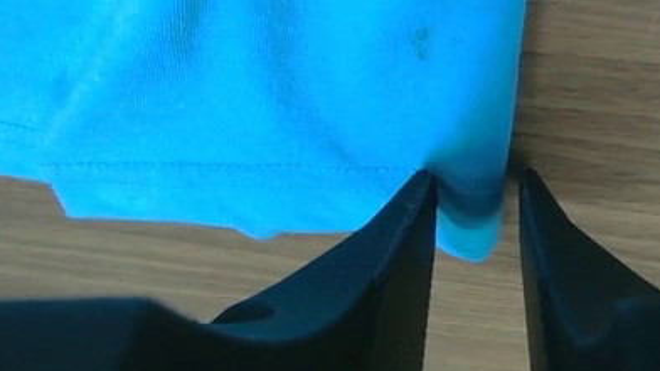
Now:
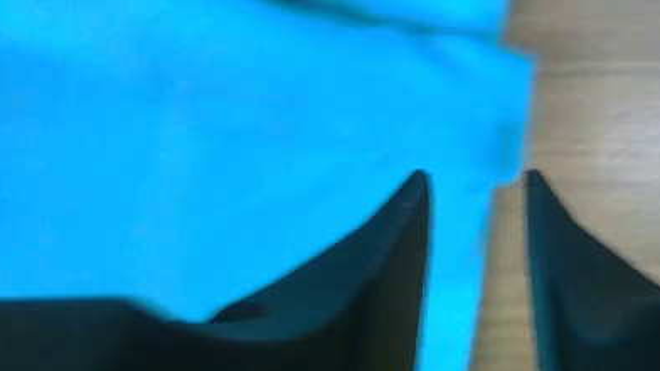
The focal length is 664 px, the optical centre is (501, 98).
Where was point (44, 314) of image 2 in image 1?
on the gripper
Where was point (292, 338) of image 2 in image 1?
on the gripper
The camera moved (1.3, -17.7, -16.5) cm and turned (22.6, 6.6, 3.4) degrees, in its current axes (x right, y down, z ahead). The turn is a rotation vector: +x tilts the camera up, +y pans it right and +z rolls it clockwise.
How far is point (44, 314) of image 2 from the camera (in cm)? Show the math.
Same point in image 1: it moves with the camera, so can't triangulate
Depth ≈ 3.4 cm
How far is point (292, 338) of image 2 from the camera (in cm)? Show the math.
Same point in image 1: it moves with the camera, so can't triangulate
Depth ≈ 5.9 cm
